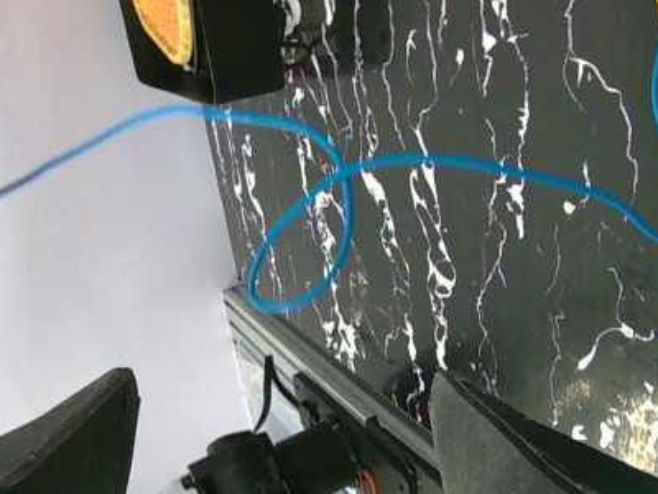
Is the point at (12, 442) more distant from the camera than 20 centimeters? No
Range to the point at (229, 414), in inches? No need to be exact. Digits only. 35
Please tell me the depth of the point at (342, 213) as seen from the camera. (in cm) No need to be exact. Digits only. 47
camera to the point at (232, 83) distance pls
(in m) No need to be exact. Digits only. 0.42
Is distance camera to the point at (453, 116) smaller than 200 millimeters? No
